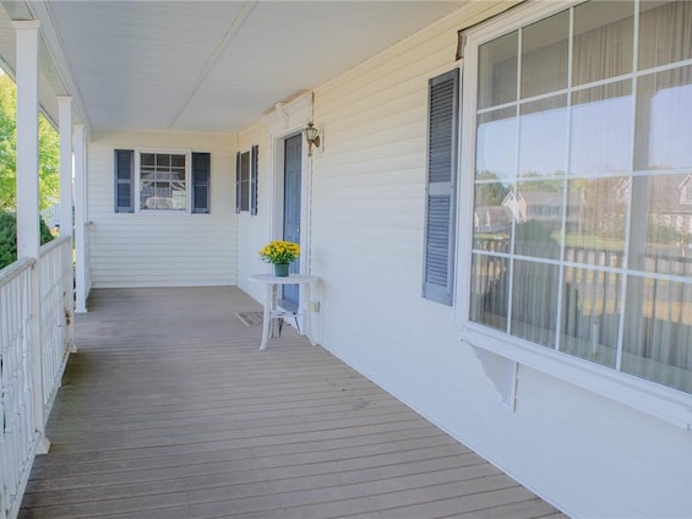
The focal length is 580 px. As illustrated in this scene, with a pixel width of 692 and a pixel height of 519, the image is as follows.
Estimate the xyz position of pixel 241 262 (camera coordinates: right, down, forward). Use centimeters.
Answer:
(-174, 5, 956)

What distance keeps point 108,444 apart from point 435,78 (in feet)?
9.52

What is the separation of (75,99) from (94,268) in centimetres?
416

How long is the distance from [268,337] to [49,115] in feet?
12.6

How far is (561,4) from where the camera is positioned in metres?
2.47

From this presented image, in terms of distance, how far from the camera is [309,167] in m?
6.04

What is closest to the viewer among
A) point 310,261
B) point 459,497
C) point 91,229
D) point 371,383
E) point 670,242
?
point 670,242

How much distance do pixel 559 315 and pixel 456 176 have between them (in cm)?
115

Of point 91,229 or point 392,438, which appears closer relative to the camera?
point 392,438

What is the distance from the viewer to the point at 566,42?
8.26ft

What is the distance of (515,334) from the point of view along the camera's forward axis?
276 centimetres

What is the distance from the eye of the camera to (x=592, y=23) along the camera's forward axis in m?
2.38

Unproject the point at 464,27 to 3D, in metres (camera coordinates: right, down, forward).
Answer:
(0.68, -1.33, 3.32)

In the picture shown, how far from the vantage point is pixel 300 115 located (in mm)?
6188

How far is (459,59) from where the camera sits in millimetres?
3355

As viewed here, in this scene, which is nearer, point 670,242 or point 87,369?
point 670,242

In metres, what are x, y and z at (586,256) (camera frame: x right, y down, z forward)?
(0.99, -0.01, 2.41)

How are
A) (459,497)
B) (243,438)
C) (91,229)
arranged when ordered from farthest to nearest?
(91,229) > (243,438) > (459,497)

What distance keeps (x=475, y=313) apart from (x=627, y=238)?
38.4 inches

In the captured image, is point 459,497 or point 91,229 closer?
point 459,497

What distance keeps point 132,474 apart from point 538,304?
2.15m

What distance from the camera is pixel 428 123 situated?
372 cm

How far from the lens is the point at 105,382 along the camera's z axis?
435 cm
